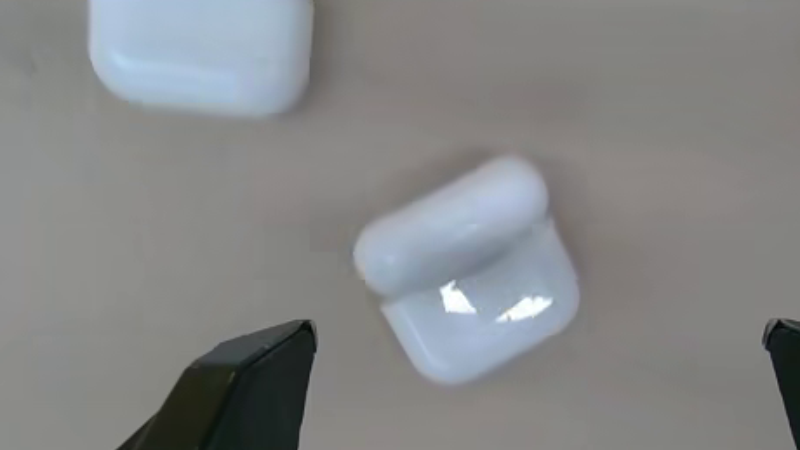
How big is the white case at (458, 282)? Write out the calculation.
Real span ≈ 4.8 cm
Edges: (387, 319), (556, 233)
Span in pixels = sqrt((556 - 387)^2 + (319 - 233)^2) = 190 px
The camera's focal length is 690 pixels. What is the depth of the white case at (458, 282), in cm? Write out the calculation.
Depth = focal length * real span / span in pixels = 690 * 4.8 / 190 = 17.4 cm
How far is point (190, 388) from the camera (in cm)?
7.3
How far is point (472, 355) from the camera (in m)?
0.176
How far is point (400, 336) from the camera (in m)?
0.173
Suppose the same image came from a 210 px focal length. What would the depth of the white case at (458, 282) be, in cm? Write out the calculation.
Depth = focal length * real span / span in pixels = 210 * 4.8 / 190 = 5.3 cm
